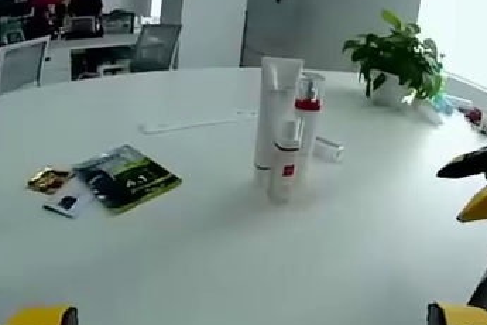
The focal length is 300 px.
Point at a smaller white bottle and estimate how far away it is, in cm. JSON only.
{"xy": [284, 173], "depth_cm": 38.6}
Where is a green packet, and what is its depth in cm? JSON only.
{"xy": [124, 180], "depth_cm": 40.5}
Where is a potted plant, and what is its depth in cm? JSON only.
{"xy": [400, 64], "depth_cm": 91.8}
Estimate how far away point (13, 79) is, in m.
1.22
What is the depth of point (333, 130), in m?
0.69
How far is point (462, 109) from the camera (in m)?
1.33
